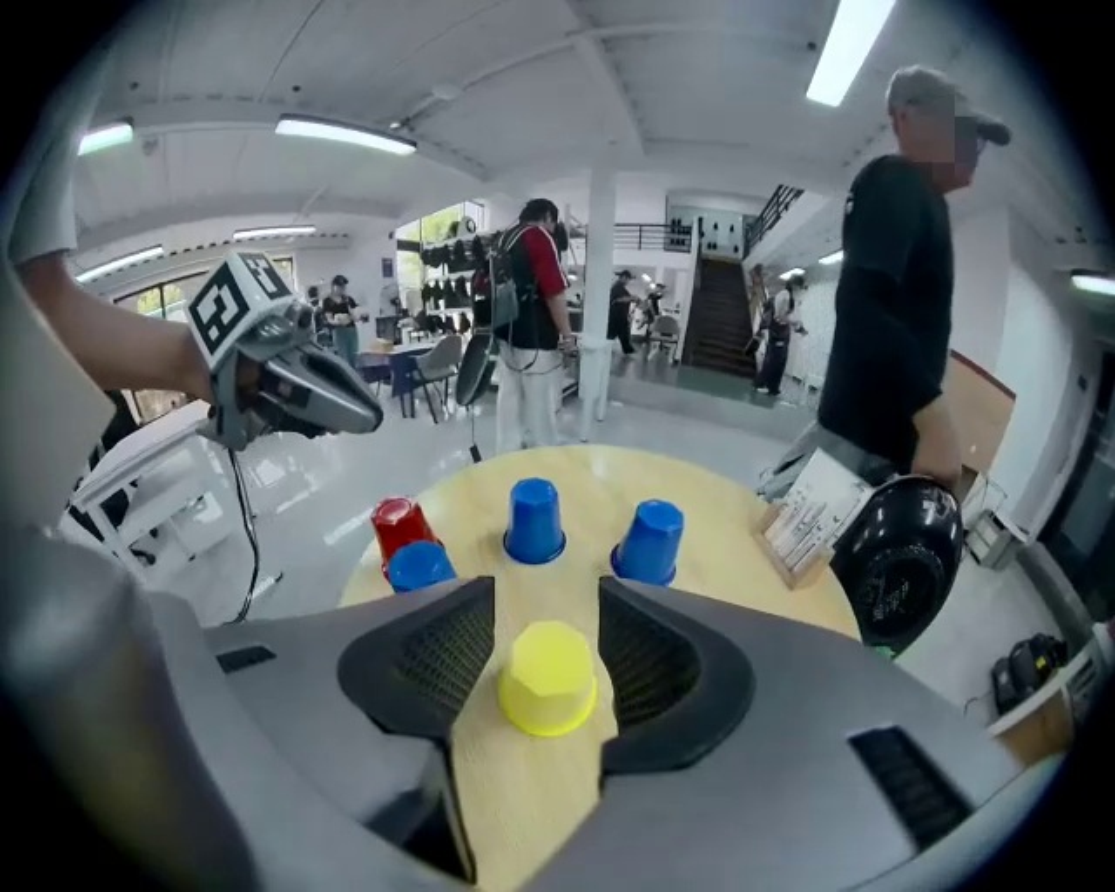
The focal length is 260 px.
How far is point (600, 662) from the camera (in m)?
0.183
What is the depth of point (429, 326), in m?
3.030
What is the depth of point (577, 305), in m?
2.654
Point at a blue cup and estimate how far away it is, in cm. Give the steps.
Location: (532, 540)
Endpoints: (534, 478), (534, 563)
Span in pixels = 563 - 478 = 85 px
Physical span: about 9.4 cm
Distance from the camera = focal length * physical span / span in pixels = 260 * 9.4 / 85 = 28.8 cm
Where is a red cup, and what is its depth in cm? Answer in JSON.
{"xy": [401, 525], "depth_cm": 22.8}
